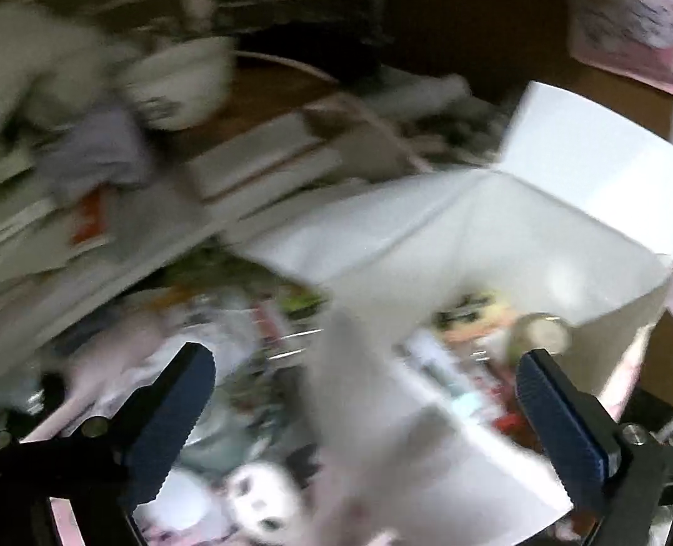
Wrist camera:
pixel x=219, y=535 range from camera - 0.21m.
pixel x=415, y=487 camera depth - 0.14m.
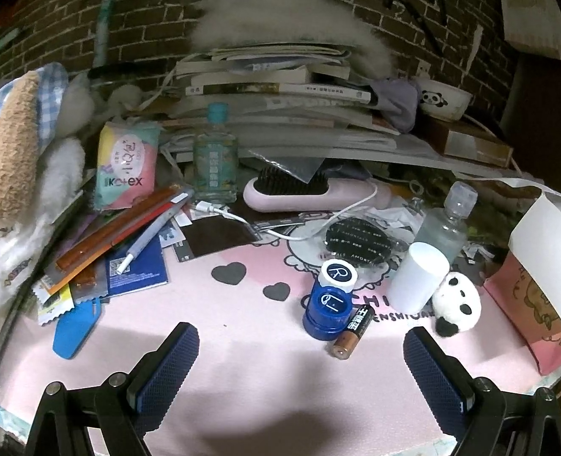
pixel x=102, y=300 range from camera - 0.16m.
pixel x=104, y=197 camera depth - 0.22m.
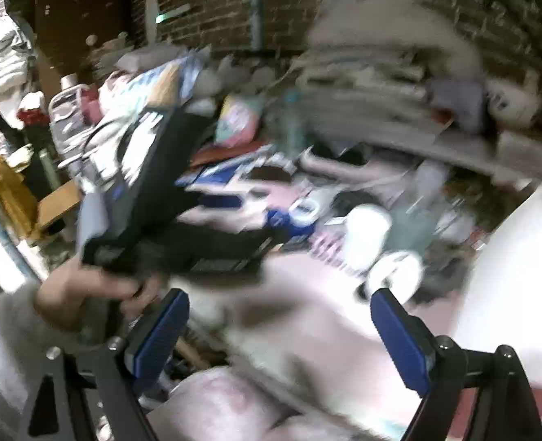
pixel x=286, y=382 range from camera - 0.16m.
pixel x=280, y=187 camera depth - 0.35m.
